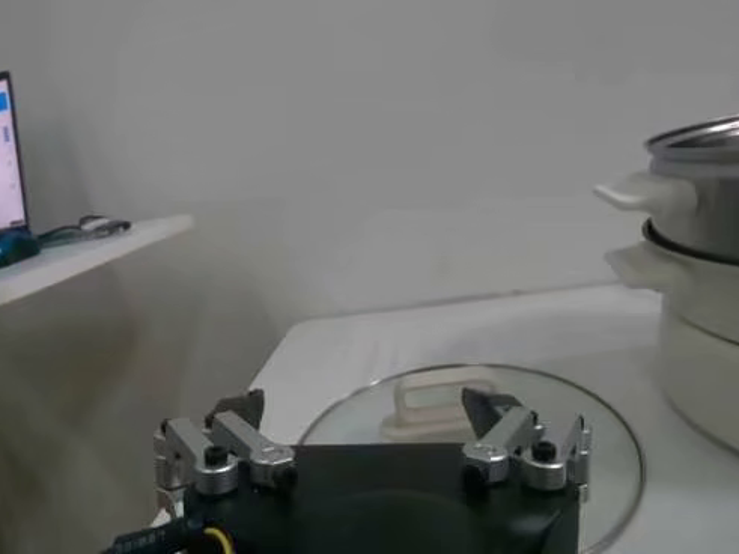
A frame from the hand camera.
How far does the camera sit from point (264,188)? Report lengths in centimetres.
about 75.5 centimetres
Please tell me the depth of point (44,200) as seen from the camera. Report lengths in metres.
about 0.806 metres
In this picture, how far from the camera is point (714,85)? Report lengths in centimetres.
about 64.7 centimetres
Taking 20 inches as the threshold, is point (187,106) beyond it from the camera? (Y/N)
Y
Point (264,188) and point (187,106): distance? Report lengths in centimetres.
about 16.8 centimetres
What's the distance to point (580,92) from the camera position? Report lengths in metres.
about 0.666 metres
